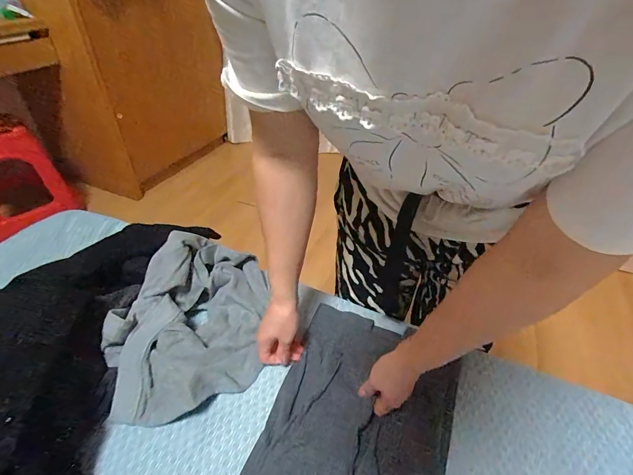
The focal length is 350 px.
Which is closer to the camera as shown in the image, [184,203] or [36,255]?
[36,255]

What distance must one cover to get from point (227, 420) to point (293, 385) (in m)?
0.102

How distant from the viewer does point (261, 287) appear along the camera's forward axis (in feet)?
2.097

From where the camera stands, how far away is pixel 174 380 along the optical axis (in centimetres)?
48.1

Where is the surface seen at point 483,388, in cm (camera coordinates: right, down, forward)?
(25.5, 23.0, 53.0)

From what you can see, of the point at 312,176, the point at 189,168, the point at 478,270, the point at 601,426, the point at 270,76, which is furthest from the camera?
the point at 189,168

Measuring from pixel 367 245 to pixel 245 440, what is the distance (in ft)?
1.092

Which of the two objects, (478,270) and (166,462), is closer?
(478,270)

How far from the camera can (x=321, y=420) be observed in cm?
47.5

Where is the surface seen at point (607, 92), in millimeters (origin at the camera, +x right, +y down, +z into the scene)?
(148, -74, 176)

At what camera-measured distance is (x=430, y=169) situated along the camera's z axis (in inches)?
11.40

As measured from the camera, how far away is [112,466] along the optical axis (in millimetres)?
439

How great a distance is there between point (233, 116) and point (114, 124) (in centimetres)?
81.3

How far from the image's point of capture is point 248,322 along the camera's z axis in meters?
0.584

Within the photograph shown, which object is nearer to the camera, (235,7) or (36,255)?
(235,7)

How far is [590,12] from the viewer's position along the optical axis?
6.16 inches

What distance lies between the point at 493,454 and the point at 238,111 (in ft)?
7.227

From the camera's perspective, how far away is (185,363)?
498mm

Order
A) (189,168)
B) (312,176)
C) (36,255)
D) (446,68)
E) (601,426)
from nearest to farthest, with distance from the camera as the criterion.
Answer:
(446,68)
(312,176)
(601,426)
(36,255)
(189,168)

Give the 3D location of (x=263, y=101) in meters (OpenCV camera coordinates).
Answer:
(-0.050, -0.127, 0.324)

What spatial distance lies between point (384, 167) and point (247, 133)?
2.103m

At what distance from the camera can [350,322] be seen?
0.604 m

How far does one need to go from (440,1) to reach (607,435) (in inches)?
24.22
